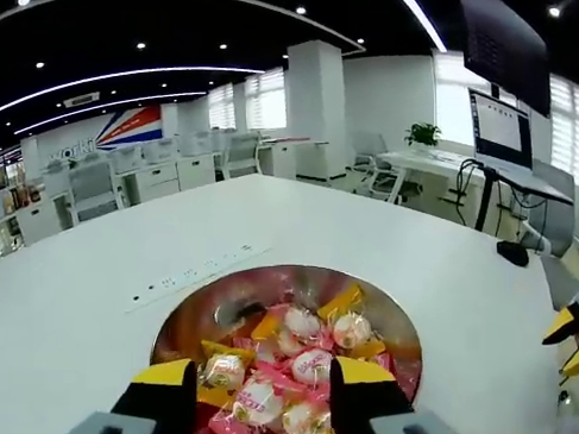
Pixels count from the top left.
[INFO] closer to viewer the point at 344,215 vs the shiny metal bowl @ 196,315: shiny metal bowl @ 196,315
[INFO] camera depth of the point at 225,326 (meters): 0.22
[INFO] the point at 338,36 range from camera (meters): 3.40
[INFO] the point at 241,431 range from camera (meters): 0.12
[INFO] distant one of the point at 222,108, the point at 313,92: point at 222,108
